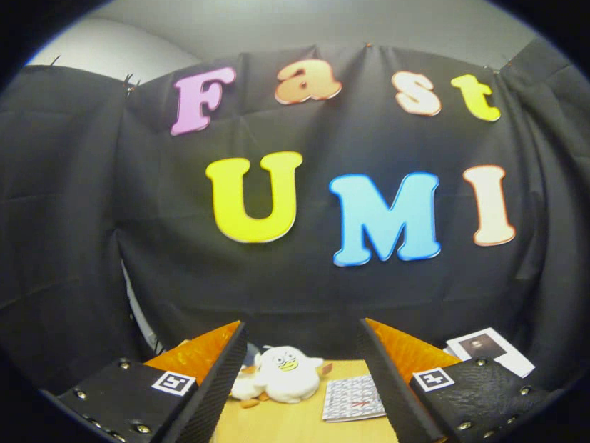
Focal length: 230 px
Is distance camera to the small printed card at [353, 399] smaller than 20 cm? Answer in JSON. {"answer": false}
